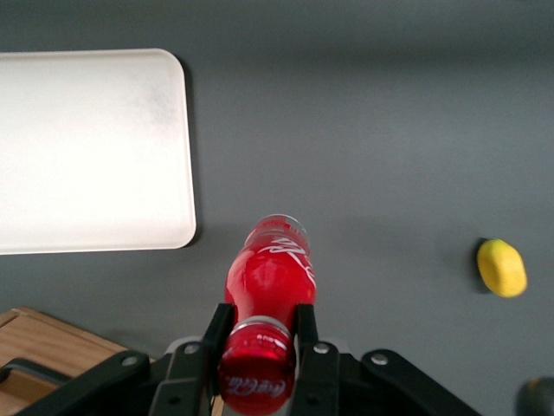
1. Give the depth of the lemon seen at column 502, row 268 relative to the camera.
It's roughly 17.6 inches from the lens.
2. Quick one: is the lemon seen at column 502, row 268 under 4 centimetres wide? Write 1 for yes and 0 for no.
0
